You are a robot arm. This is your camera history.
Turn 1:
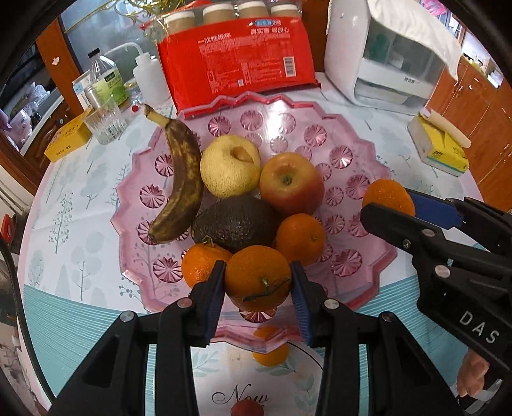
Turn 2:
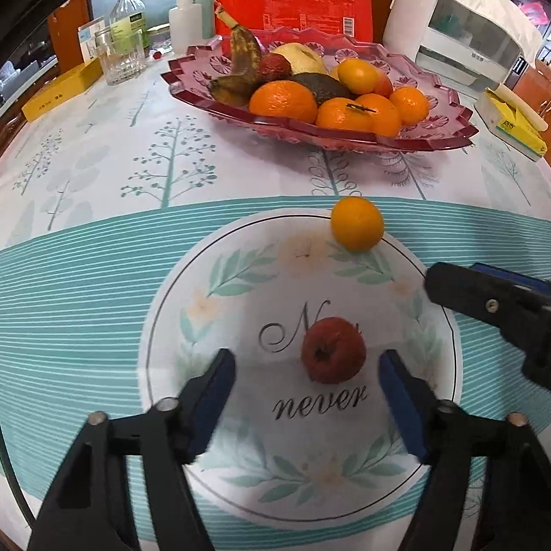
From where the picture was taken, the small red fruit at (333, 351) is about 11.8 centimeters away.
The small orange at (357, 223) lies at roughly 14.7 centimeters from the camera.
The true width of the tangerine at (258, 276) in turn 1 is 3.6 centimeters.
